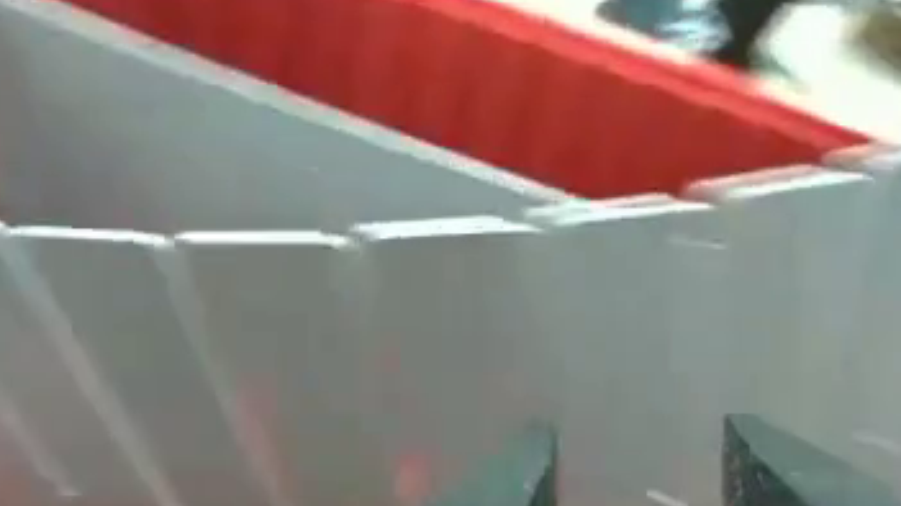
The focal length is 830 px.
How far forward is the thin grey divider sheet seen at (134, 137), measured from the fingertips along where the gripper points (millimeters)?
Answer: 265 mm
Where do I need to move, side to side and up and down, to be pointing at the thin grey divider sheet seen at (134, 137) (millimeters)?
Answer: left: 201 mm; up: 3 mm
